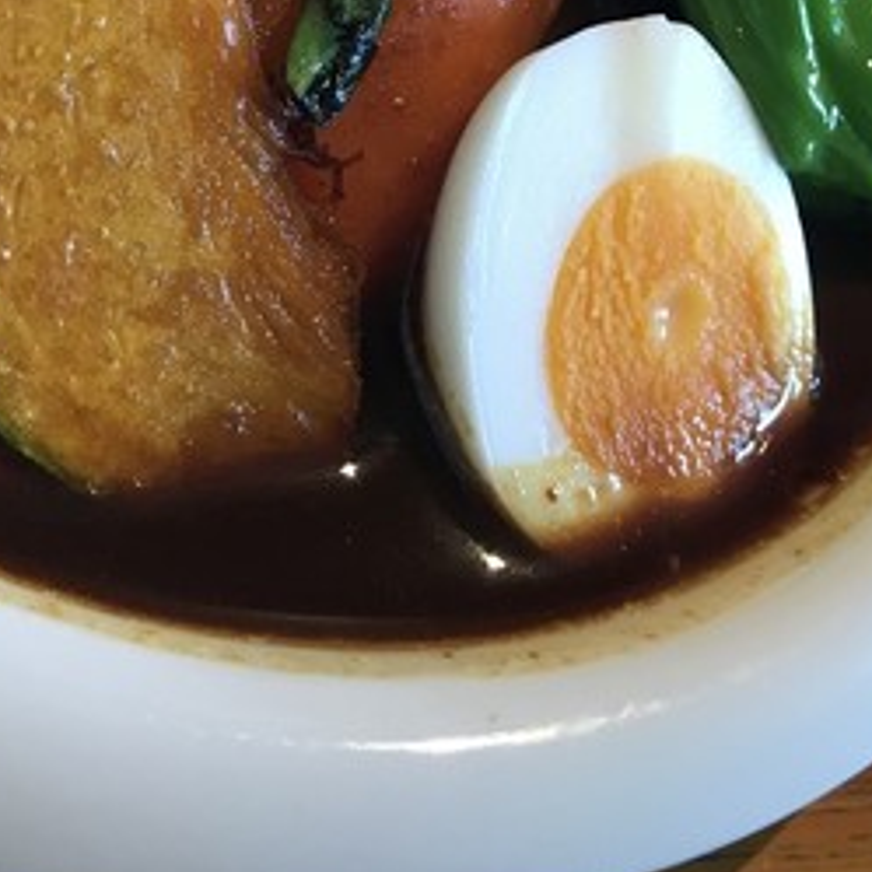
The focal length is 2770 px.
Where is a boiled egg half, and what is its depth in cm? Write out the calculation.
Pixel: (618, 285)
Edge pixels: (597, 537), (639, 19)
Size in the image = sqrt((639 - 597)^2 + (537 - 19)^2) = 520 px
Actual size ≈ 5.5 cm
Depth = focal length * actual size / size in the image = 2770 * 5.5 / 520 = 29.3 cm
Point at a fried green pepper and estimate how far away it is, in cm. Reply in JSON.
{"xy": [803, 26], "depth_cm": 32.1}
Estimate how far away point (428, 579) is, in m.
0.28
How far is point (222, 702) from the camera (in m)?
0.25
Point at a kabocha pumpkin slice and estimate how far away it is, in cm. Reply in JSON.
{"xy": [99, 120], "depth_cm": 26.5}
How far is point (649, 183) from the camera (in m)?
0.30
